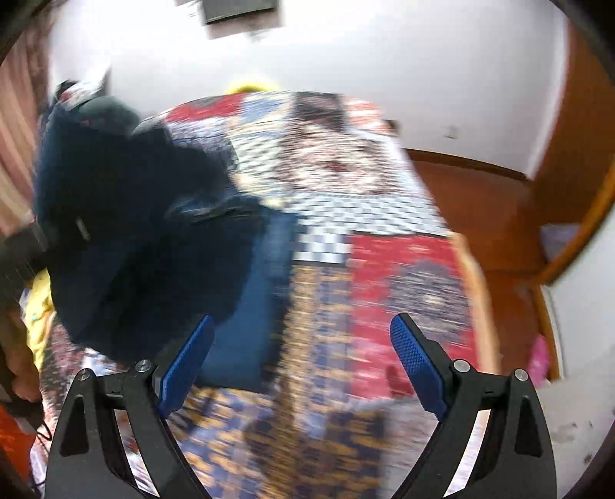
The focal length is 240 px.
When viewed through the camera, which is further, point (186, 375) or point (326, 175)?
point (326, 175)

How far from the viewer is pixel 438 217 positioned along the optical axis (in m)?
0.333

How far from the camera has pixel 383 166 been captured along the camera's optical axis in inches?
17.44

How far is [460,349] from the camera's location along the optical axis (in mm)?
193

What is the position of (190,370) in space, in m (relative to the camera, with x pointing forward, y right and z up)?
(0.079, -0.043, -0.046)

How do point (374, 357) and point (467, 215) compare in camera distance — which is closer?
point (374, 357)

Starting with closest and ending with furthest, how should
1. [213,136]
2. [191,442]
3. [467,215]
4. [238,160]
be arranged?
[191,442], [238,160], [213,136], [467,215]

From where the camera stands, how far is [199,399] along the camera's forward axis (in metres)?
0.176

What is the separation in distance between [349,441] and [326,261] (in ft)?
0.671

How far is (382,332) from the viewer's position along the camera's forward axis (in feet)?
0.728

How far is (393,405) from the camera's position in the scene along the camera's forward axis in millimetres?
169

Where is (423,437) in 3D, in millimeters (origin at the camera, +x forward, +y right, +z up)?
(142, 109, -162)

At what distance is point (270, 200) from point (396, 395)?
0.309 metres

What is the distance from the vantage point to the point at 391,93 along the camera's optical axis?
40.96 inches

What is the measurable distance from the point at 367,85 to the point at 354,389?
138.7 centimetres

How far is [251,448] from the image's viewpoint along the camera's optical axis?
5.81 inches

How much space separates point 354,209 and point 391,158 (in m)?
0.210

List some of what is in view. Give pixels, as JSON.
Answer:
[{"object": "dark mounted screen", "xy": [238, 9]}]
